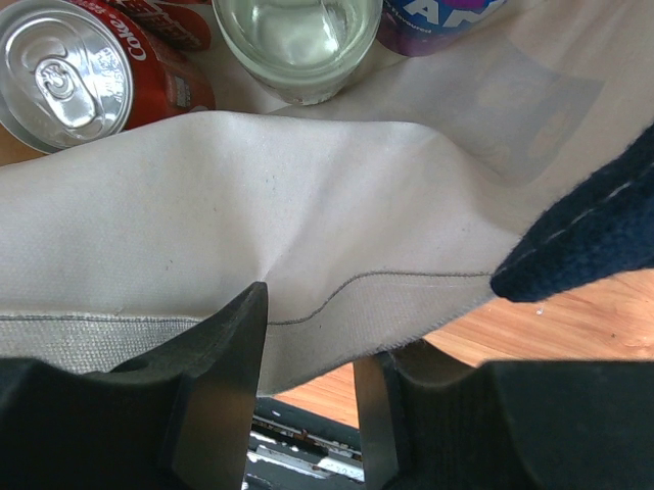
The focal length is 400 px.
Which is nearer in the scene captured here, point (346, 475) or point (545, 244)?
point (545, 244)

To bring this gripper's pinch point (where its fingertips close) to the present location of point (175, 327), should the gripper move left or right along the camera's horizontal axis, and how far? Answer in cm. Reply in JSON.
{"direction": "left", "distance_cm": 4.8}

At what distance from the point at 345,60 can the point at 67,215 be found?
113 mm

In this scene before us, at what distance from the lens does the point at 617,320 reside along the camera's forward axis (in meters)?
0.301

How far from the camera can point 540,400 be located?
0.106 feet

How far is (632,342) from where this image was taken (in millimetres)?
307

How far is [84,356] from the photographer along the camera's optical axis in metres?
0.130

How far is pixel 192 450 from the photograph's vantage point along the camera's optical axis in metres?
0.067

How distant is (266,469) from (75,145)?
11.32 inches

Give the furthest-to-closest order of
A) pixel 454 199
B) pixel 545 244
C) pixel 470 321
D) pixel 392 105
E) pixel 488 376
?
pixel 470 321, pixel 392 105, pixel 454 199, pixel 545 244, pixel 488 376

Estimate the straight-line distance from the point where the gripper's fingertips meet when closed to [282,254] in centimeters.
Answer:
2.2

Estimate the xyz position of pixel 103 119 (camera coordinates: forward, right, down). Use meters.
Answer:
(0.146, -0.082, -0.046)

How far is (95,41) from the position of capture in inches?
5.54

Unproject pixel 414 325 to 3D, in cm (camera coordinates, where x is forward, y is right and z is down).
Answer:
(9.4, 2.1, 2.0)

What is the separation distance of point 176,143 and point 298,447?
27.0 cm

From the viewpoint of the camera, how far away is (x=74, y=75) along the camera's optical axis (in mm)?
142

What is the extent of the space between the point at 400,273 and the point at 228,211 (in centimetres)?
8.0

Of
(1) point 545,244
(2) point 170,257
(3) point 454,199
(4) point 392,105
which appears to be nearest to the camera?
(1) point 545,244

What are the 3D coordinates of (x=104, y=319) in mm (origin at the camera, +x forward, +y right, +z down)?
(136, -76, 27)

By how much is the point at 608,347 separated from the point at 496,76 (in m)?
0.230

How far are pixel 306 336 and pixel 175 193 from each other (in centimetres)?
7.2

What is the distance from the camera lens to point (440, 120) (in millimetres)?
241

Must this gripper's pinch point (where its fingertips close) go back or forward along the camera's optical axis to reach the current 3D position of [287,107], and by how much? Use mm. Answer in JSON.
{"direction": "forward", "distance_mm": 103}

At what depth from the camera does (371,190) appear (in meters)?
0.155

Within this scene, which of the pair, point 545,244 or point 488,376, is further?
point 545,244

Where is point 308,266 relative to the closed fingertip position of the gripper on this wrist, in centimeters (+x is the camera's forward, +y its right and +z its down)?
(0.3, 0.0, -1.0)

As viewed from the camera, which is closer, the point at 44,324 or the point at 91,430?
the point at 91,430
